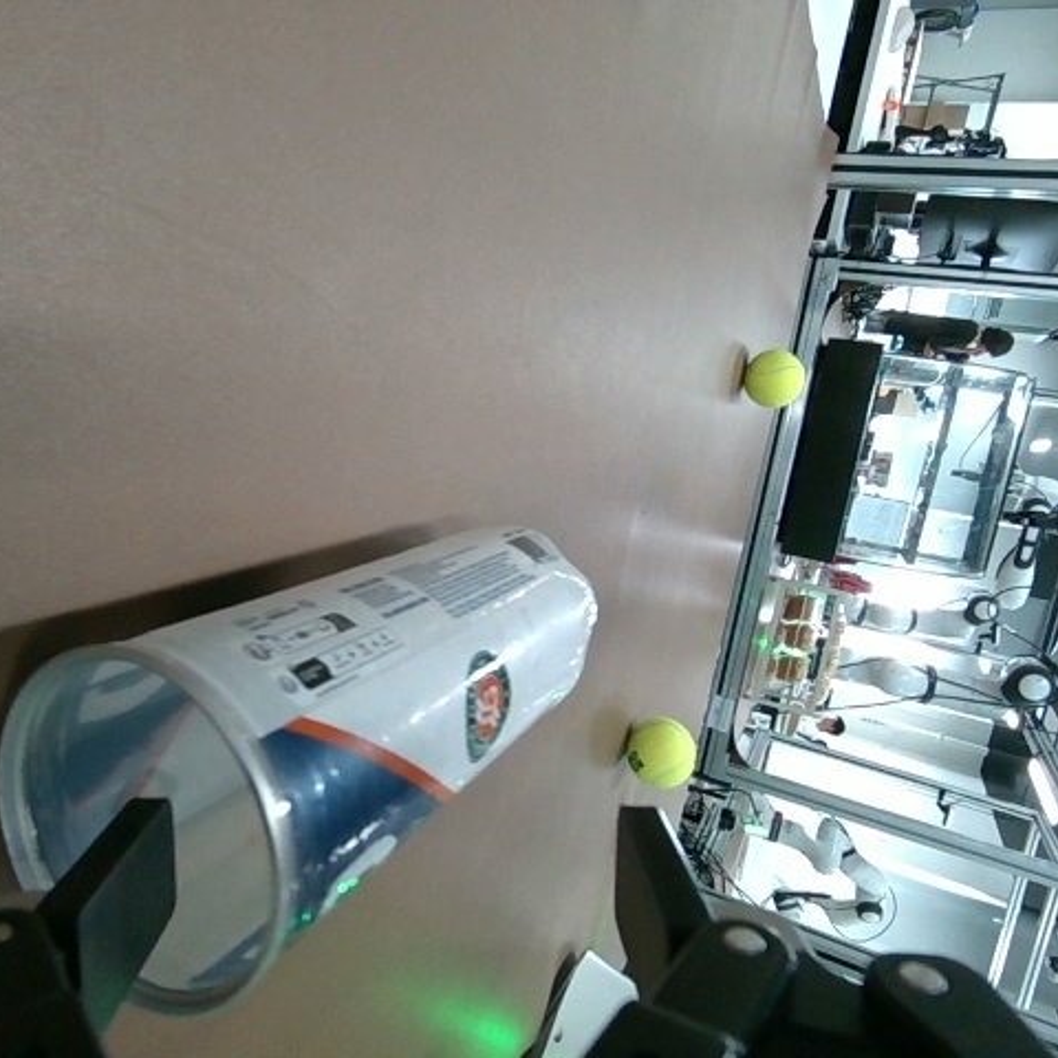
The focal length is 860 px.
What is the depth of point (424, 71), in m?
0.266
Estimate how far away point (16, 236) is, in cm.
15.7
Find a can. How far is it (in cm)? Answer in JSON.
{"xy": [303, 721], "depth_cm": 17.6}
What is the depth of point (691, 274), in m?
0.656
